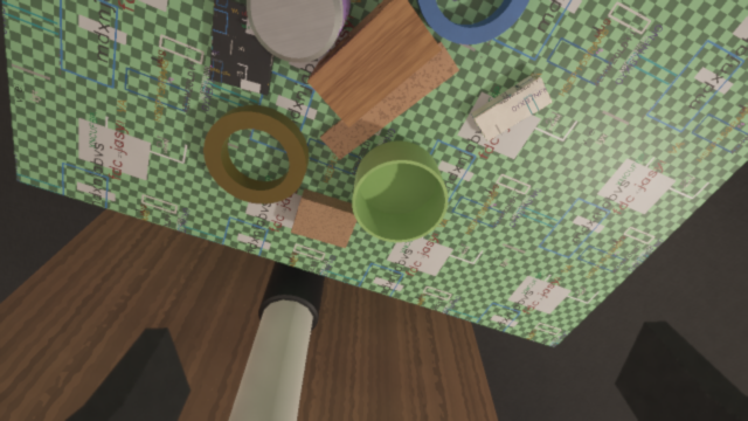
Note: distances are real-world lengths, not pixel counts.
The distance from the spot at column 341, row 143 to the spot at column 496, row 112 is 172 millimetres.
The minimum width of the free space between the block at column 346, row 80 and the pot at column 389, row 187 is 56 millimetres.
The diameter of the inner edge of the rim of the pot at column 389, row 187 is 99 millimetres.
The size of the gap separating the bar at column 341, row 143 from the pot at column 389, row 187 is 15 millimetres.
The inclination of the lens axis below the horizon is 58°.
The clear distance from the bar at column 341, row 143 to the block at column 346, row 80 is 7 millimetres.
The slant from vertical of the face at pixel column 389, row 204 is 90°.
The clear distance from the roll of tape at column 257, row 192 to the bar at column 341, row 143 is 19 millimetres.
